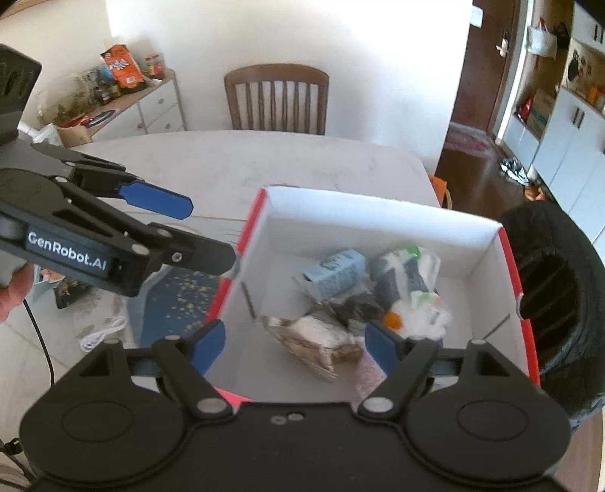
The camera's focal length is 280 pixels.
Of point 304,458 and point 194,256, nearest the camera position is point 304,458.
Seen from the camera, point 144,85 lies at a depth of 926 millimeters.
Of point 312,329 and point 124,185, the one with the larger depth is point 312,329.
The camera depth at point 363,242 is 326 millimeters.
From the lens, point 509,130 is about 1963 millimeters away.
